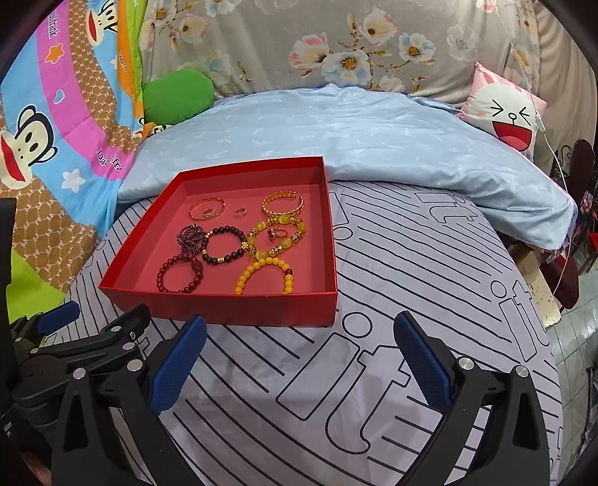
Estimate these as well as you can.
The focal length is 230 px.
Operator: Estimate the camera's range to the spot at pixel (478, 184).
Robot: Around 313 mm.
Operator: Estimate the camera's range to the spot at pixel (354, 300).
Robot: Around 204 mm.
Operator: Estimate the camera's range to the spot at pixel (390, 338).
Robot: Around 174 mm.
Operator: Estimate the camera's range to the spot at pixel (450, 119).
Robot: Around 634 mm.
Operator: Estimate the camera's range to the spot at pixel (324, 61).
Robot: Around 752 mm.
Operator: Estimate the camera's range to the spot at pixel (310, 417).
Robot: Around 137 mm.
